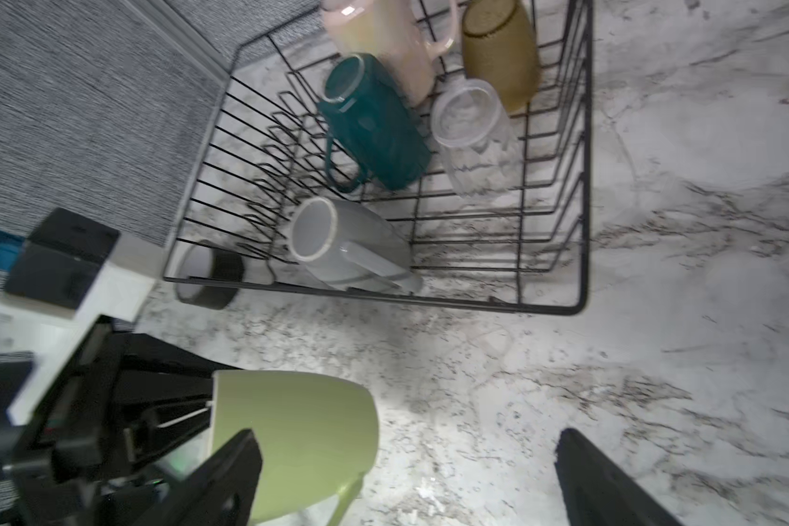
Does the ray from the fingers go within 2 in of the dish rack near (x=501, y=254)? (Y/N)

N.

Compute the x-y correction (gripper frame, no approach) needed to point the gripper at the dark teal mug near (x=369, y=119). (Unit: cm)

Left 3.5 cm and up 7.5 cm.

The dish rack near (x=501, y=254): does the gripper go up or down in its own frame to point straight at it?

Down.

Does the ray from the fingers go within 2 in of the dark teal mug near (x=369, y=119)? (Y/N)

N.

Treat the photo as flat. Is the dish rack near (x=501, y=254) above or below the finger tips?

Above.

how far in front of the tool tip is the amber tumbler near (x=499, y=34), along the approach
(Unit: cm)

25.8 cm.

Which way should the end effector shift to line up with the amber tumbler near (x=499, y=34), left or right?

Right.

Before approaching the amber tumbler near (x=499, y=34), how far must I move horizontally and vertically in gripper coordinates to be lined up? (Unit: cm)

Right 7.5 cm and up 13.5 cm.

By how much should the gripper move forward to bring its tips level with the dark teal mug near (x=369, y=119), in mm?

236 mm.

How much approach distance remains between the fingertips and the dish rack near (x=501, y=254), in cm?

22.3 cm.

